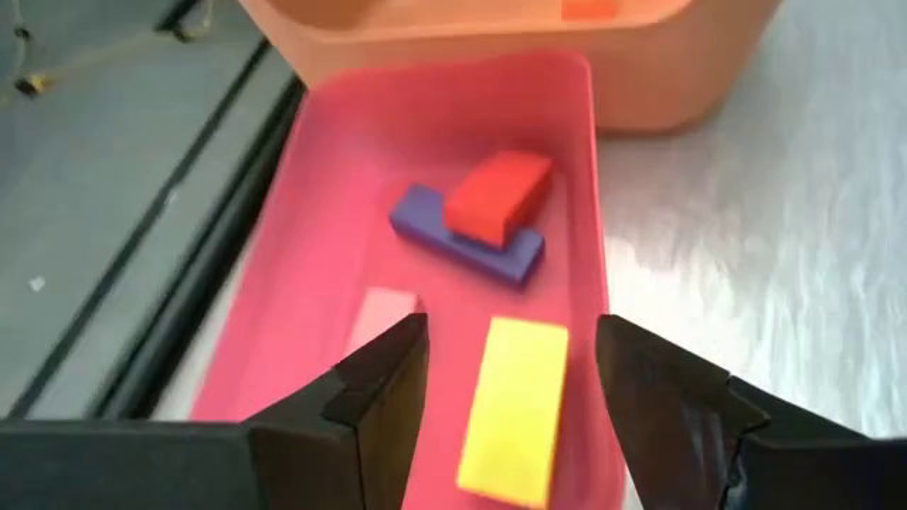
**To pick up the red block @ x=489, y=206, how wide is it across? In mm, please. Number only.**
34

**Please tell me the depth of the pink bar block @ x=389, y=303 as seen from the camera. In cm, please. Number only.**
20.0

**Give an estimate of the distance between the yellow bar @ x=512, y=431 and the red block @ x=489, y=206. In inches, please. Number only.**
3.7

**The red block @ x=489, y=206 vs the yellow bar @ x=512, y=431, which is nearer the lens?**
yellow bar

